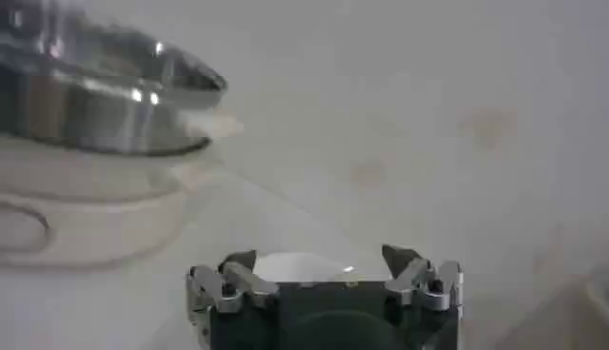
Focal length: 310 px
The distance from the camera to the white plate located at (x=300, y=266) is 50.5 centimeters.
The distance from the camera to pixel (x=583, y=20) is 48.7 centimeters.
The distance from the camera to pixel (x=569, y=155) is 53.9 centimeters.
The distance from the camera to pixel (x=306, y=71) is 61.2 centimeters.
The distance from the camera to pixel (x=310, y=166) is 65.5 centimeters.
